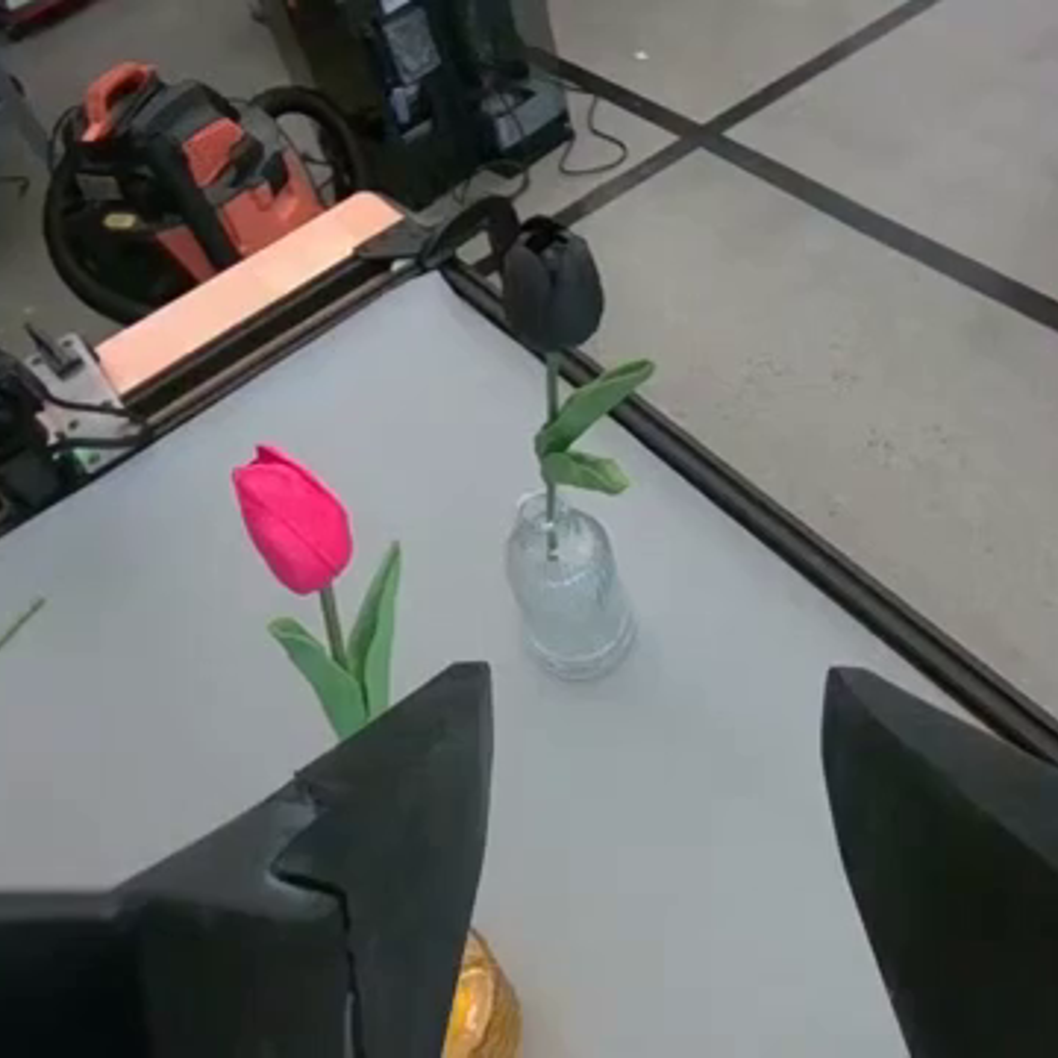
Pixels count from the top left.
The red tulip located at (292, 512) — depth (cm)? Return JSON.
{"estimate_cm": 27.9}
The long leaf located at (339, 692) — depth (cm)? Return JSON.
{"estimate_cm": 30.5}
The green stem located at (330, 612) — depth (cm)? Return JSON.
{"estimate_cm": 30.5}
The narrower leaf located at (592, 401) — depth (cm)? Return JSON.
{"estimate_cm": 37.5}
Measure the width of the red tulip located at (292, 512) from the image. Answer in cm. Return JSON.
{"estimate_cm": 2.6}
